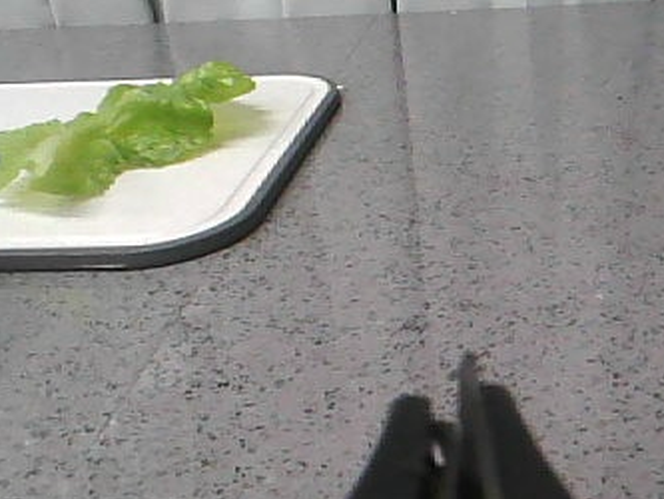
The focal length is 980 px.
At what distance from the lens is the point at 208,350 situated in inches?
13.18

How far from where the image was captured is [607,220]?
15.29 inches

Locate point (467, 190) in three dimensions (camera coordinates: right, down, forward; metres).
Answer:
(0.060, -0.026, 0.432)

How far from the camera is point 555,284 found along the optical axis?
1.135 ft

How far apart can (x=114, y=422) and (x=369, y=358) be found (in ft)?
0.258

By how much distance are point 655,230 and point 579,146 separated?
10.1cm

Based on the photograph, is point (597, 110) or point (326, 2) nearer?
point (597, 110)

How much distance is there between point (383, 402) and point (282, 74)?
1.264ft

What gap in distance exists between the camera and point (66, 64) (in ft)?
2.350

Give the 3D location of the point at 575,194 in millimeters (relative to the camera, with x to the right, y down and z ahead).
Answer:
(105, -23, 414)

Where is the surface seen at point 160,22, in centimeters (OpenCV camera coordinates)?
(-13.9, -18.5, 81.3)

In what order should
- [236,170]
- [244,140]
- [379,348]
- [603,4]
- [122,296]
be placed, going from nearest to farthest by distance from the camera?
[379,348] < [122,296] < [236,170] < [244,140] < [603,4]

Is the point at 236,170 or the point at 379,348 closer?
the point at 379,348

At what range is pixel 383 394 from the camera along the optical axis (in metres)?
0.299

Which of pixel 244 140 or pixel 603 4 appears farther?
pixel 603 4

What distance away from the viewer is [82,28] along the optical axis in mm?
815

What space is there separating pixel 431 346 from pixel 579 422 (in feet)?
0.201

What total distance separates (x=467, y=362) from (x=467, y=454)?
0.200 m

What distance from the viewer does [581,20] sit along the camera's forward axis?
0.691m

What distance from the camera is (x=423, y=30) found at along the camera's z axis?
28.02 inches

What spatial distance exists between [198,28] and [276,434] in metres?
0.556

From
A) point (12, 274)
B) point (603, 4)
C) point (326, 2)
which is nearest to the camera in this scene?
point (12, 274)

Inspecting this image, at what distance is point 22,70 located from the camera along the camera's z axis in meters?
0.710
